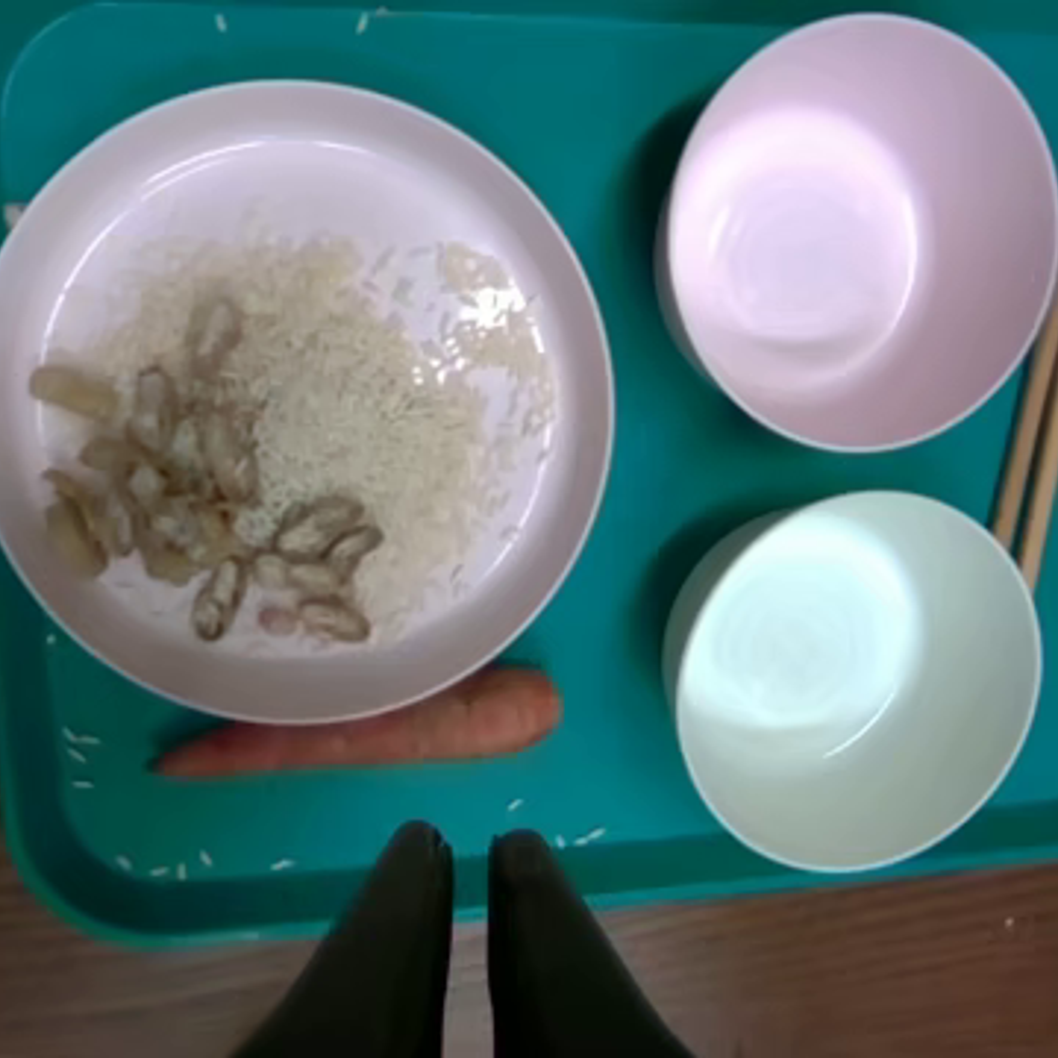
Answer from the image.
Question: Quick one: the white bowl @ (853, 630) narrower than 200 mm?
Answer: yes

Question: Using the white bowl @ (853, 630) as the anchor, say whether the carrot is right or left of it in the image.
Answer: left

